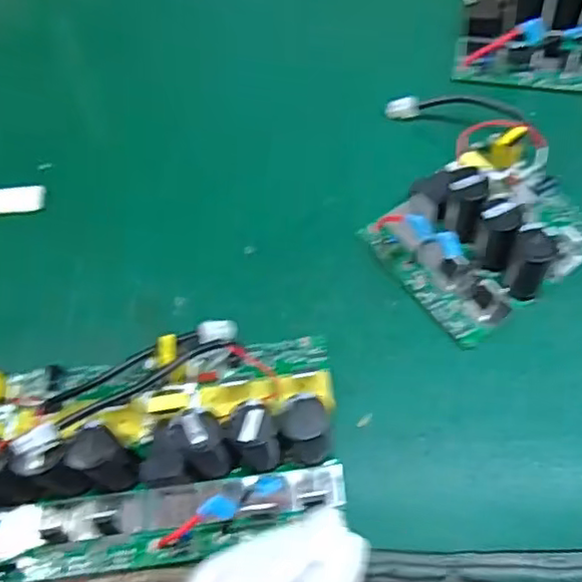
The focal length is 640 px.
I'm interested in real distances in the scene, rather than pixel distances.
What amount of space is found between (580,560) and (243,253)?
0.312 metres

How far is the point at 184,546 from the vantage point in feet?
1.255

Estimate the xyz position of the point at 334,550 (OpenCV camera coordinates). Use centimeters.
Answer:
(2.2, 12.9, 30.3)

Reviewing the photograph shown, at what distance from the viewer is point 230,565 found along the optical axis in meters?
0.316

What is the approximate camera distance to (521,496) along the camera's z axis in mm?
372

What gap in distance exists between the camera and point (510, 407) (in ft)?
1.331

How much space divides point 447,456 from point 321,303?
145 millimetres

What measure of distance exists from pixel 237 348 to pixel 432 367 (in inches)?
5.23

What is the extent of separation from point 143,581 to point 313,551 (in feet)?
0.493

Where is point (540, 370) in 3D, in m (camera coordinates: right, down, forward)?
(0.168, 0.055, 0.416)

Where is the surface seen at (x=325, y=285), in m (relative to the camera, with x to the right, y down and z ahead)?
(0.027, -0.001, 0.476)

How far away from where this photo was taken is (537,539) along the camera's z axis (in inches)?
14.12

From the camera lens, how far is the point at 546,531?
36.0 centimetres

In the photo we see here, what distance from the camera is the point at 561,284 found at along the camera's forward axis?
444 mm

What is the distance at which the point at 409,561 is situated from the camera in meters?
0.370

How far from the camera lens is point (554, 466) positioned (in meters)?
0.383
